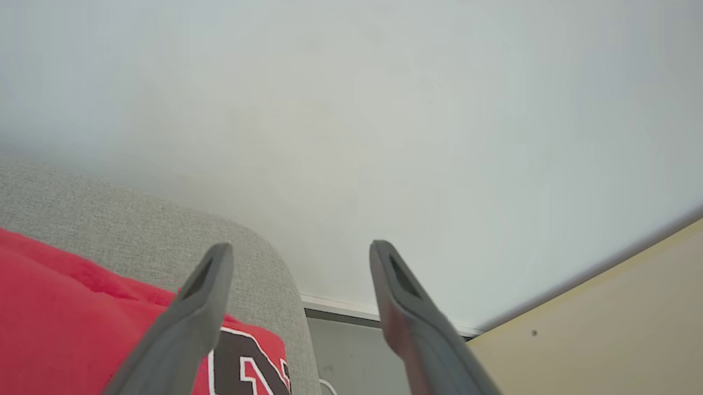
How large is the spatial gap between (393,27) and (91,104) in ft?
0.986

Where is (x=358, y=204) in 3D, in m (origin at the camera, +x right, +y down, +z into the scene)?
(0.009, 0.011, 0.524)

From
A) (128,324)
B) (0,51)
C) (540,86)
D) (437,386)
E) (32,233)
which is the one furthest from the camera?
(540,86)

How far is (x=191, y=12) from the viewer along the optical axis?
11.16 inches

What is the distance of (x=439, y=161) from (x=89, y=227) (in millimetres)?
417

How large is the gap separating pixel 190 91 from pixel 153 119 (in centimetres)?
5.2

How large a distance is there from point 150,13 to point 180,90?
71 mm

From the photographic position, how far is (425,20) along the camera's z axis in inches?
13.68

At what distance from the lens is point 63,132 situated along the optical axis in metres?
0.320

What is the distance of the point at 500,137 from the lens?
0.492 meters

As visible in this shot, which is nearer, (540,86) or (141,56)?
(141,56)

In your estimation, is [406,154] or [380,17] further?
[406,154]

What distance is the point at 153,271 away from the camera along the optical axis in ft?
0.739

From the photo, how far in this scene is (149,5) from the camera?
0.886 ft

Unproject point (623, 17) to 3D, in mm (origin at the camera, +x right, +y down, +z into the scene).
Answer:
(295, -197, 408)

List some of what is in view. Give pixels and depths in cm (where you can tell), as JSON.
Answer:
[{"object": "garment", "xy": [9, 357], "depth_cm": 11.8}, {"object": "tan panel", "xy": [623, 357]}]

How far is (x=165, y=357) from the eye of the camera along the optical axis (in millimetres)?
64

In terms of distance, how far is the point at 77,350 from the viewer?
0.451 feet
